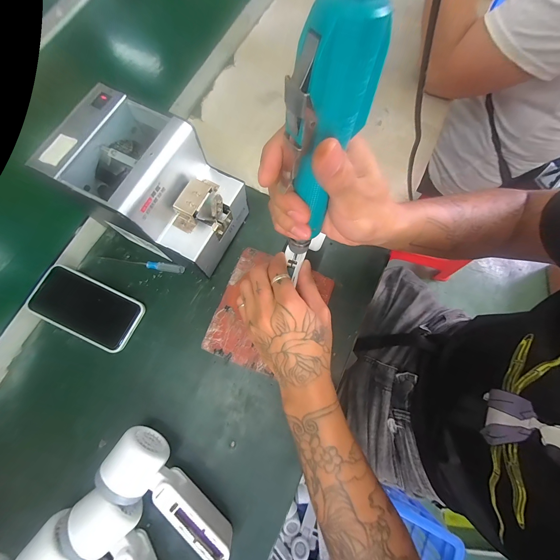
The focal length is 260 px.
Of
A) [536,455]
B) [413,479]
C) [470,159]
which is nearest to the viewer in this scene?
[536,455]

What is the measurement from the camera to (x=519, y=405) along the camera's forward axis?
23.2 cm

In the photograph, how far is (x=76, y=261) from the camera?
0.388m

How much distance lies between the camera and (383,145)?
44.1 cm

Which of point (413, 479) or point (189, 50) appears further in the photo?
point (189, 50)

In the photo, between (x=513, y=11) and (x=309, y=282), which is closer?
(x=309, y=282)

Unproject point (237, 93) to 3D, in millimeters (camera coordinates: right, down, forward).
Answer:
(-79, -344, 483)

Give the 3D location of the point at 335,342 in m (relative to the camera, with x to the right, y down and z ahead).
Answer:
(0.076, 0.086, 0.360)

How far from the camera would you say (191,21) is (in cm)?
142.3

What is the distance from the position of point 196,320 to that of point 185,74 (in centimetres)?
211.2

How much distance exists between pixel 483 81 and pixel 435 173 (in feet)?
0.781

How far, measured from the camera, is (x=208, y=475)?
317mm

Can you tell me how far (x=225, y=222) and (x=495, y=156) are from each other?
595mm

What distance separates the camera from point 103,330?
0.353 meters

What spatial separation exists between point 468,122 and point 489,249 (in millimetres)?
378

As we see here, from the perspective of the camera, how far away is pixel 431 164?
24.67 inches

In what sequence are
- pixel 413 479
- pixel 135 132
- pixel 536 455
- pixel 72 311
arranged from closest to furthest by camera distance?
pixel 536 455 < pixel 135 132 < pixel 72 311 < pixel 413 479

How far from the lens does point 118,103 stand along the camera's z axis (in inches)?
11.31

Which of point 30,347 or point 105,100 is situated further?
point 30,347

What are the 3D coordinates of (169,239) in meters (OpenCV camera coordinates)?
(-0.133, -0.049, 0.314)

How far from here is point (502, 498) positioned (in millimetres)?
221

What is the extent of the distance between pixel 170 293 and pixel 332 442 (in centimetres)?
28.0

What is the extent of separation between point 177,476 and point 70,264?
12.85 inches
